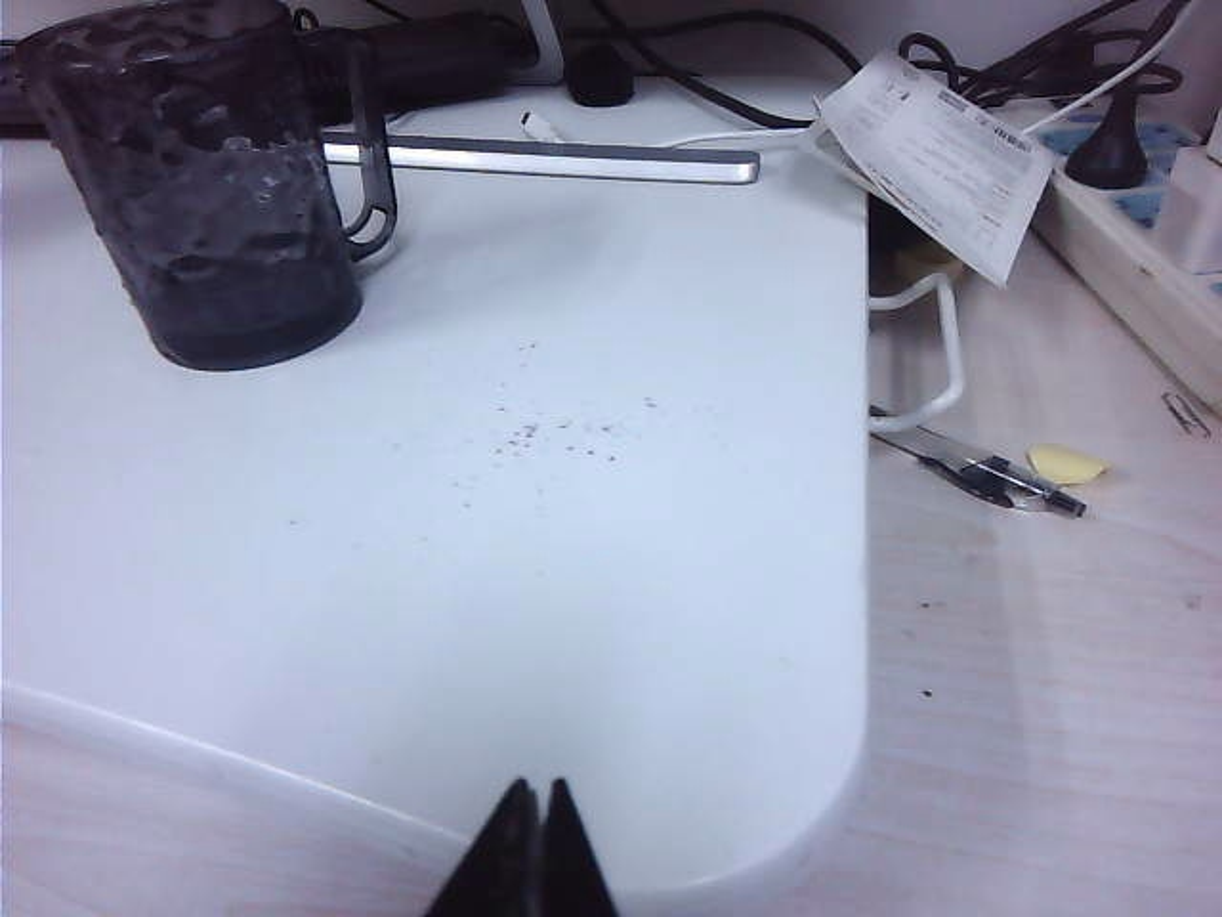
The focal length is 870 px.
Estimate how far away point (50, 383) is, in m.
0.289
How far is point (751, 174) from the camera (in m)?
0.390
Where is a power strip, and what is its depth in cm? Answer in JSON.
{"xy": [1146, 241], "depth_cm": 37.9}
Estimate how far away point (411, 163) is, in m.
0.428
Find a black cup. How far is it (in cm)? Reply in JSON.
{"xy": [212, 182], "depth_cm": 25.8}
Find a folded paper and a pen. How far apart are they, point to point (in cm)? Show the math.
Folded paper: pixel (940, 157), depth: about 39.6 cm
Pen: pixel (984, 470), depth: about 31.8 cm
Gap across the image: about 14.1 cm
Depth gap = 39.6 - 31.8 = 7.8 cm
Distance = sqrt(gap across the image^2 + depth gap^2) = sqrt(14.1^2 + 7.8^2) = 16.1 cm
